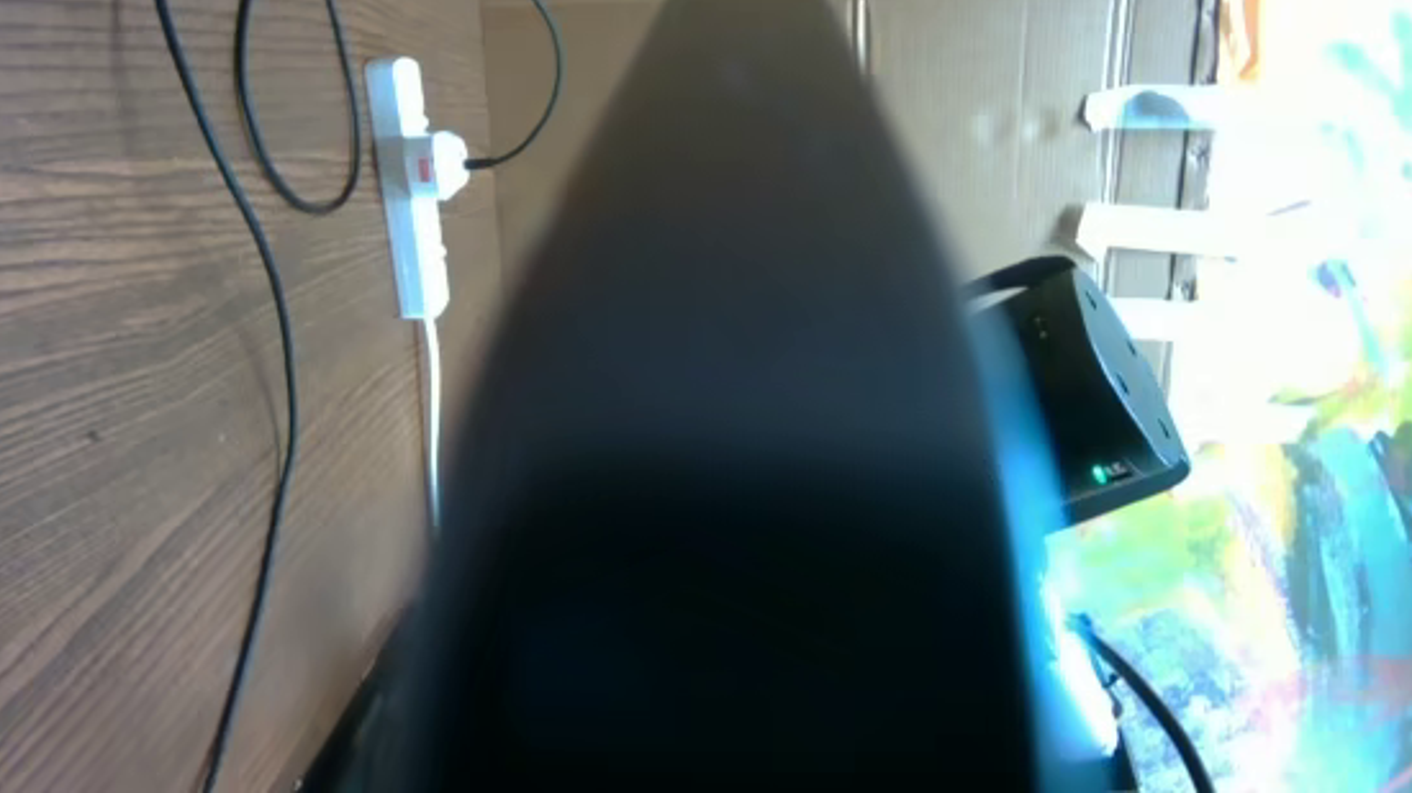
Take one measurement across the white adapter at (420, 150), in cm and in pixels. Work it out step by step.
True size ≈ 20.9 cm
Edge pixels: (407, 57), (443, 311)
Apparent size = sqrt((443 - 407)^2 + (311 - 57)^2) = 257 px
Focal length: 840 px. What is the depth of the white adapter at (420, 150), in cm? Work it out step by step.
Distance = focal length * true size / apparent size = 840 * 20.9 / 257 = 68.3 cm
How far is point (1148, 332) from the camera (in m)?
1.062
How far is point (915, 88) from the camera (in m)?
0.991
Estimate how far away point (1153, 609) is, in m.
1.164
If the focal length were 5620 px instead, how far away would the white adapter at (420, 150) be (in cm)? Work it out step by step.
Distance = focal length * true size / apparent size = 5620 * 20.9 / 257 = 457.0 cm
